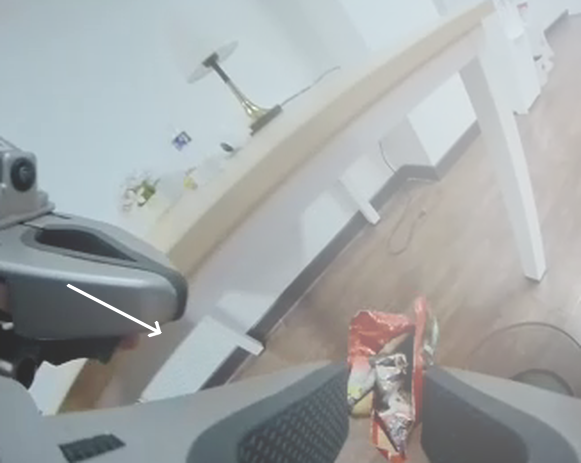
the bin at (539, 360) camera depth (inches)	17.3
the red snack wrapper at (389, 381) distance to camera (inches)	3.7
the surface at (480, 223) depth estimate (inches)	34.4
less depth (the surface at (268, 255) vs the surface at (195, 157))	surface at (195, 157)
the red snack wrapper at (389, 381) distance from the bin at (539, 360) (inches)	28.2
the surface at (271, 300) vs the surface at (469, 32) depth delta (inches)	44.6
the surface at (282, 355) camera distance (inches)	48.8
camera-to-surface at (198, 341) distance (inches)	51.7
